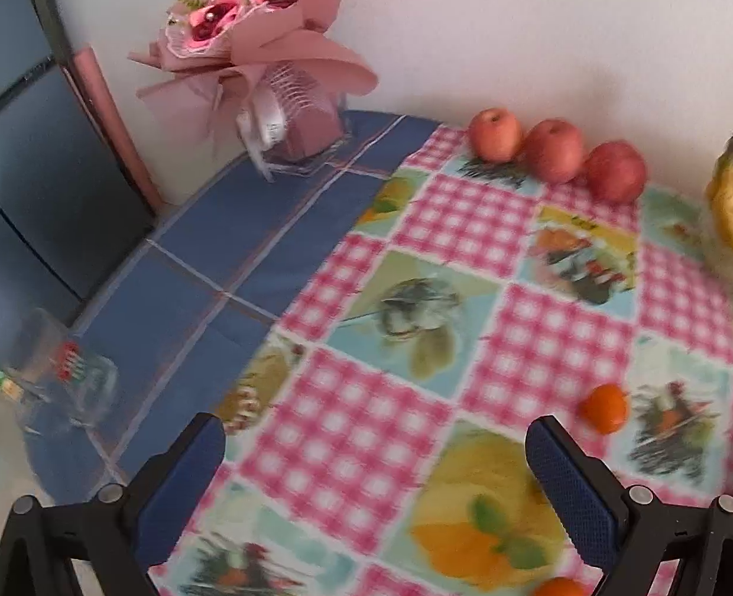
Ranking point (117,424) and the pink paper-wrapped bouquet at pixel (253,16) by depth, the farther comes out as point (117,424).
Out of point (336,284) and point (417,137), closest to the camera is point (336,284).
The camera's distance to point (64,282) is greater than its distance to point (178,92) by 67.6 centimetres.
